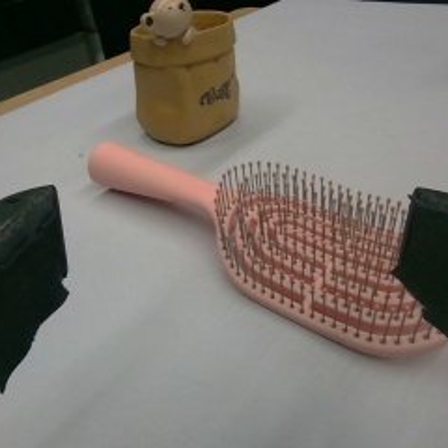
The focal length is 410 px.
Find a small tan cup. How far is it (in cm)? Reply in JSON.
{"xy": [183, 73], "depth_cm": 27.8}
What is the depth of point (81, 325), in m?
0.19
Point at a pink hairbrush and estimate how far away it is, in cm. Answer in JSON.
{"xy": [308, 234], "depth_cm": 20.2}
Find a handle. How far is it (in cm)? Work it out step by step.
Pixel: (124, 170)
Endpoints: (149, 196), (160, 163)
Size in the image = √((160 - 149)² + (196 - 163)²) = 35 px
Real size ≈ 2.2 cm
Depth = focal length · real size / size in the image = 410 · 2.2 / 35 = 25.8 cm
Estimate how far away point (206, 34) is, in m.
0.27
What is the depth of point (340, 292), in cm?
17.7
